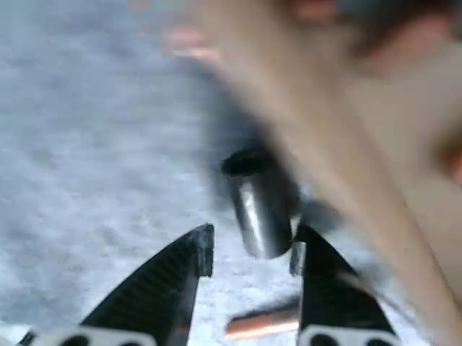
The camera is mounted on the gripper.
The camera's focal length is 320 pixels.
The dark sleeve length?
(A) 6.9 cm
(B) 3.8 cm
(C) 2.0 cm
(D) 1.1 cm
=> (B) 3.8 cm
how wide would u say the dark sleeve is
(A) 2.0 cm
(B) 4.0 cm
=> (A) 2.0 cm
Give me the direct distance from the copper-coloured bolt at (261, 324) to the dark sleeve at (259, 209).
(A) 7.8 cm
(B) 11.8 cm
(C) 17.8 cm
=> (A) 7.8 cm
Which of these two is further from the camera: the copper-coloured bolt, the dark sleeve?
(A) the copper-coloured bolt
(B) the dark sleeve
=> (A) the copper-coloured bolt
